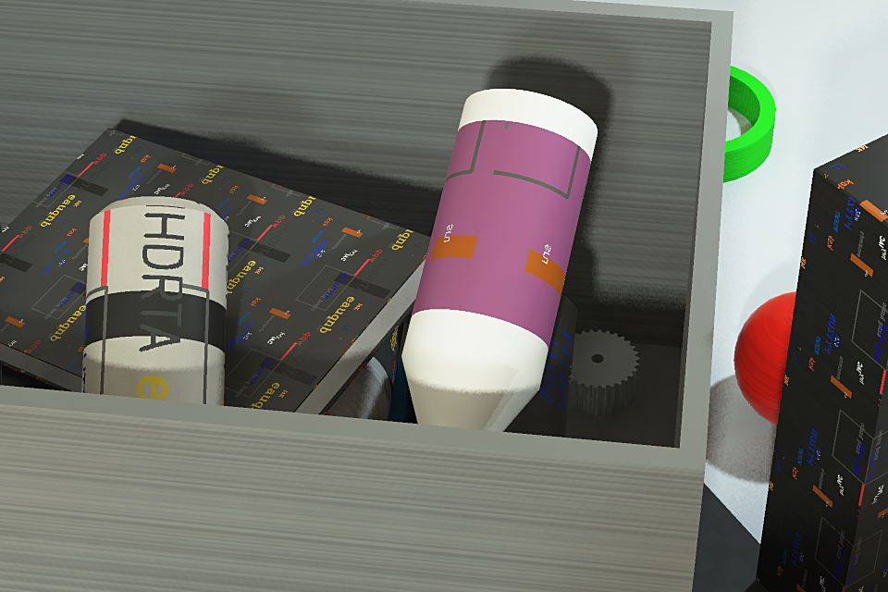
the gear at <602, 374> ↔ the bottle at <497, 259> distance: 237 millimetres
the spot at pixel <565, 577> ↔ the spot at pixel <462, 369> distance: 96 millimetres
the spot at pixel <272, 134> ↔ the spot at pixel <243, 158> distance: 24 millimetres
